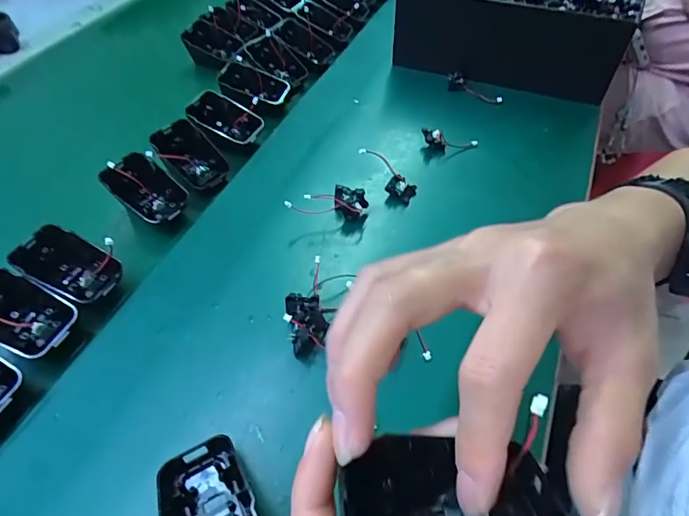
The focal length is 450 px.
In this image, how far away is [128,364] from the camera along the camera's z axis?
12.51 inches

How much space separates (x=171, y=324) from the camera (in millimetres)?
332

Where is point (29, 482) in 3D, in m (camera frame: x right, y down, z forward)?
(-0.186, 0.133, 0.265)

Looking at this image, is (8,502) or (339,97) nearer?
(8,502)

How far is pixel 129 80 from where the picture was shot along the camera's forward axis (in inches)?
22.54

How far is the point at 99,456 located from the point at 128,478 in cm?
2.5

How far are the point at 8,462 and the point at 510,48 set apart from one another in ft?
1.81

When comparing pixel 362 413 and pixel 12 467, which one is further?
pixel 12 467

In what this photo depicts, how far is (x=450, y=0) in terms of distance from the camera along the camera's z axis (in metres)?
0.46

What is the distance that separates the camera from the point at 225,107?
0.46m

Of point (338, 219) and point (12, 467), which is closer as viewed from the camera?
point (12, 467)

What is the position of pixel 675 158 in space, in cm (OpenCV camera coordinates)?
(24.1, -7.3, 32.8)

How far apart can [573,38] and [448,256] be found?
40.4 centimetres

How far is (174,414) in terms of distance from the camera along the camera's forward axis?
0.29 metres

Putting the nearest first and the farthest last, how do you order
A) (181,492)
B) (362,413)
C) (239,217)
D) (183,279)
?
(362,413) < (181,492) < (183,279) < (239,217)

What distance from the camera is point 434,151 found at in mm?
429

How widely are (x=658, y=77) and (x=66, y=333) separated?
0.89 m

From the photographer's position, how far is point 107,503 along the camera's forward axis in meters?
0.26

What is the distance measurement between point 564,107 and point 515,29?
0.10m

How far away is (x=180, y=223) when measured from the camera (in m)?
0.40

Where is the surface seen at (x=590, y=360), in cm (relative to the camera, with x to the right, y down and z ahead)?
(8.9, 3.7, 16.4)

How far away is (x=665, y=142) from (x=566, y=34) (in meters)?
0.47

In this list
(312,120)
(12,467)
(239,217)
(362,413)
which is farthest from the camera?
(312,120)
